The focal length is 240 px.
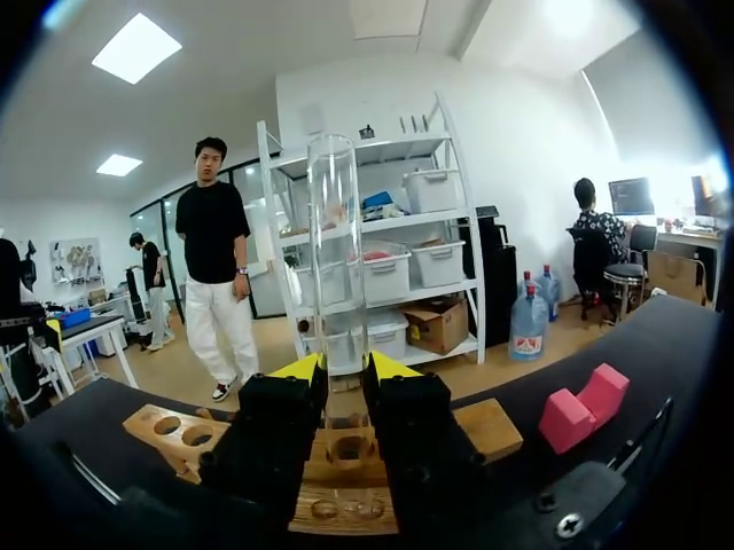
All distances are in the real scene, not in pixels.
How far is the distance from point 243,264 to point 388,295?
876 mm

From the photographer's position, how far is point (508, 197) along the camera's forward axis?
5.413ft

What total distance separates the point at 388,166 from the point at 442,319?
45.33 inches

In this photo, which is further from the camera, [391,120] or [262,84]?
[262,84]

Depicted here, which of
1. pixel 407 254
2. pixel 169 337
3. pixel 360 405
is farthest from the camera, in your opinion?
pixel 169 337

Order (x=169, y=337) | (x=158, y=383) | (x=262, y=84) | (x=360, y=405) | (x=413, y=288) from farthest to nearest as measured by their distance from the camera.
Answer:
(x=169, y=337)
(x=262, y=84)
(x=158, y=383)
(x=413, y=288)
(x=360, y=405)

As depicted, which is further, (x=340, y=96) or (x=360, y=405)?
(x=340, y=96)

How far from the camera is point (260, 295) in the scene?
134.28 inches

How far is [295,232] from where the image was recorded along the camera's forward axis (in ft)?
4.463

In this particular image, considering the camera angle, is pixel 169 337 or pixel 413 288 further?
pixel 169 337

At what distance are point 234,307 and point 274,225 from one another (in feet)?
1.852

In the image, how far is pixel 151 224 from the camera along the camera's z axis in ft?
11.130

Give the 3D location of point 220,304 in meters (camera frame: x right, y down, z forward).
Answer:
(-0.796, 0.228, 1.308)

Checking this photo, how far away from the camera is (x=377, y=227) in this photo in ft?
4.251

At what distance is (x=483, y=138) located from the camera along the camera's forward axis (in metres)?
1.591

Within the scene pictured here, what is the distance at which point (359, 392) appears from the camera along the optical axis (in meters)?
0.105

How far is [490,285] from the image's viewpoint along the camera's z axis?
143.9 cm

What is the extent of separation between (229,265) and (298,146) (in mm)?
1088

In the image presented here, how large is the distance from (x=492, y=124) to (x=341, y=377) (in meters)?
2.278

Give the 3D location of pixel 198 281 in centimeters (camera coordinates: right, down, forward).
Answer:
(-91.9, 8.8, 124.9)

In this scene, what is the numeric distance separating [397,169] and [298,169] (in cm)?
72.5

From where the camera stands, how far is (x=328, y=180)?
0.115 m

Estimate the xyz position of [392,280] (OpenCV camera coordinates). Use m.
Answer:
(0.207, 0.069, 1.222)
